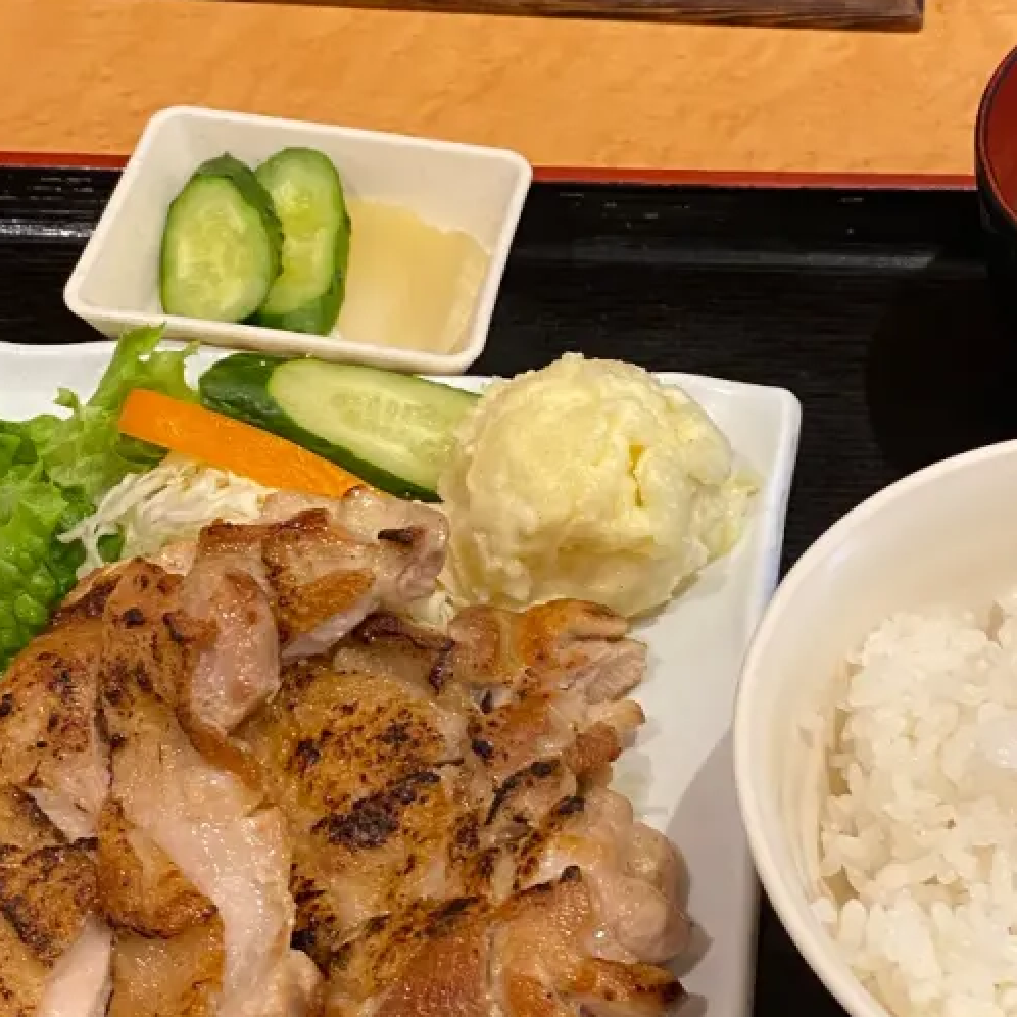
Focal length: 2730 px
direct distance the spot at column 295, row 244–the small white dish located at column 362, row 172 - 1.0 inches
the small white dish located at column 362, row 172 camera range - 23.2 inches
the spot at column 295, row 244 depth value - 22.6 inches
